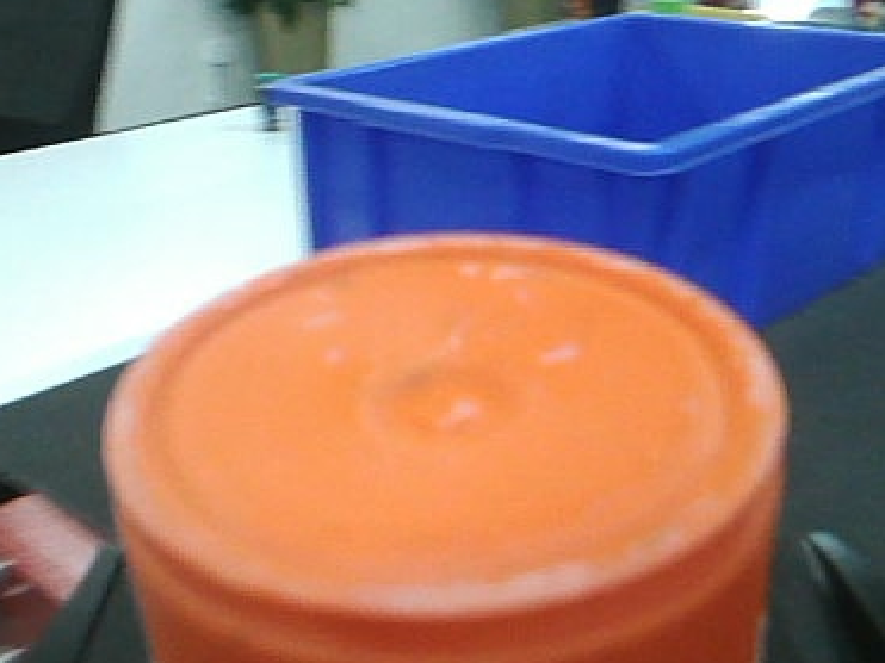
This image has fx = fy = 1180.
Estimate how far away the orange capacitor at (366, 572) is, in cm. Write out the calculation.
Physical span ≈ 4.1 cm
Edges: (130, 572), (769, 572)
Apparent span = 769 - 130 = 639 px
Depth = focal length * physical span / apparent span = 1180 * 4.1 / 639 = 7.6 cm
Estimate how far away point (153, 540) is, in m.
0.07
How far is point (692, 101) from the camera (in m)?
1.15
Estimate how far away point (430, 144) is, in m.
0.81
